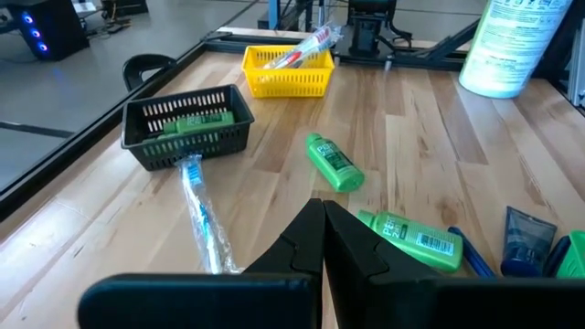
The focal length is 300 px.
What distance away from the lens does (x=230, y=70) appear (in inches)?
24.19

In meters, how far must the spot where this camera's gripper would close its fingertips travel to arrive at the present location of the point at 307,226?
0.029

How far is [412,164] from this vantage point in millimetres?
390

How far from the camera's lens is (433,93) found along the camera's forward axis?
54.1 cm

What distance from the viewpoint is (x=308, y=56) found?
0.539 metres

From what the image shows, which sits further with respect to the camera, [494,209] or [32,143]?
[32,143]

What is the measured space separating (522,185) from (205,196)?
0.383 m

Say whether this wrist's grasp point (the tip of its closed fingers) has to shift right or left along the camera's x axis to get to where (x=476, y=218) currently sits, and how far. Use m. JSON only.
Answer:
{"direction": "right", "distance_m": 0.189}

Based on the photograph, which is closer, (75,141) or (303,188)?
(303,188)

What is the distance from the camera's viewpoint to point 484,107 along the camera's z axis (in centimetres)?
50.2

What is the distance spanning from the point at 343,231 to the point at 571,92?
0.665 m

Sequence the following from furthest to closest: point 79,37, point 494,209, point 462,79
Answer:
1. point 79,37
2. point 462,79
3. point 494,209

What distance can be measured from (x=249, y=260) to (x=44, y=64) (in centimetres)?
354.4

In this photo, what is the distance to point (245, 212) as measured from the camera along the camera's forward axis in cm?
32.9

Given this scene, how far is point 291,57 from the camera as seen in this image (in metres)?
0.523

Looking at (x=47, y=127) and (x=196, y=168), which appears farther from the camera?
(x=47, y=127)

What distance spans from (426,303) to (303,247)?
1.37 inches

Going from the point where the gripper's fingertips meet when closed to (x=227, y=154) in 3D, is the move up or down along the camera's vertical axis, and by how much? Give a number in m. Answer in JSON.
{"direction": "up", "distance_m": 0.036}

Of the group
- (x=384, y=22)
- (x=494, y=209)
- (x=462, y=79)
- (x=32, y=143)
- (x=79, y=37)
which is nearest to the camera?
(x=494, y=209)

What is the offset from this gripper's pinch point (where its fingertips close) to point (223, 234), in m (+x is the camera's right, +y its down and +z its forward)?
(-0.083, 0.051, 0.197)

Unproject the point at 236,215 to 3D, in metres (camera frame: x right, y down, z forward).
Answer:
(-0.064, 0.053, 0.326)

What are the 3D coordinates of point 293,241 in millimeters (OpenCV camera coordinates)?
(0, 18, 72)

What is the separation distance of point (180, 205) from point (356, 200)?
0.201 meters

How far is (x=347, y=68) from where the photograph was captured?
62.8cm

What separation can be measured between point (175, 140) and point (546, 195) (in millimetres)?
444

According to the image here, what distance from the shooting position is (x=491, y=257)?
285 millimetres

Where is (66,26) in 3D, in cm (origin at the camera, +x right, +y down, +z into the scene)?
(-219.2, -135.6, 281.3)
